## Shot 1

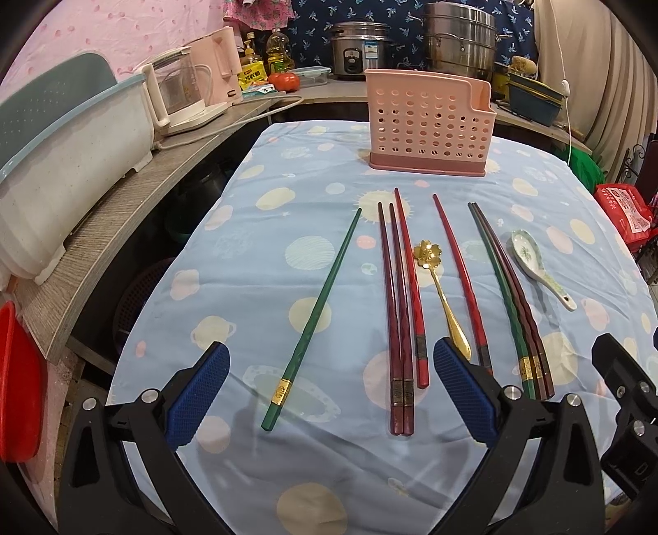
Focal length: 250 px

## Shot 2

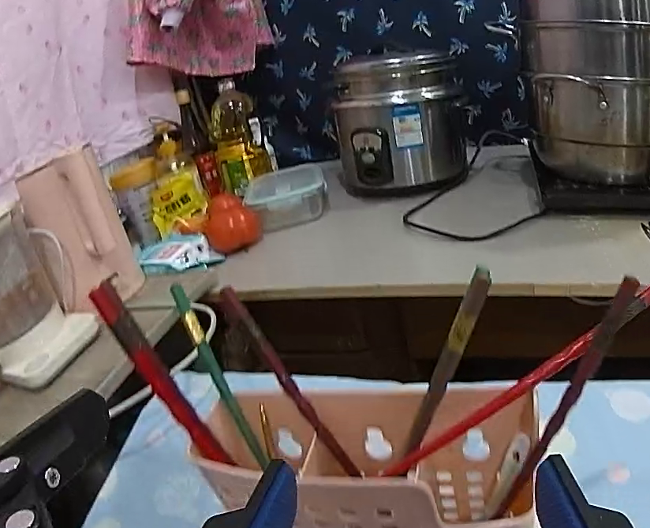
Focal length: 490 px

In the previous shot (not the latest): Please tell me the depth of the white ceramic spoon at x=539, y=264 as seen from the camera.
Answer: 0.202 m.
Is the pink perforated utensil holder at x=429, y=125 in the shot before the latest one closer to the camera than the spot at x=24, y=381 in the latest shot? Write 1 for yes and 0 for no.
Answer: 1
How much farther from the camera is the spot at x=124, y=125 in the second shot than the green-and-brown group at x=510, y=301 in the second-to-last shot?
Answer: 0.873 m.
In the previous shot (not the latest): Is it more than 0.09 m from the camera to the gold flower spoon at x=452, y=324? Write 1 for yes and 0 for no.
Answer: 1
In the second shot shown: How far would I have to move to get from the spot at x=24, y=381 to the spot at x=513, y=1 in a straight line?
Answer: 1.096 m.
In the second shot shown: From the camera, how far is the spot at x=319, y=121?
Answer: 1.223 m.
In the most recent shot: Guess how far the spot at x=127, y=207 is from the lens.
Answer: 0.921 m.
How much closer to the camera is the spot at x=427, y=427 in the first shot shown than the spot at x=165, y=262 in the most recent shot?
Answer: 0.633 m.
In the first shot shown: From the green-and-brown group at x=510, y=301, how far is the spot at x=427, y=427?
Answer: 0.133 m.
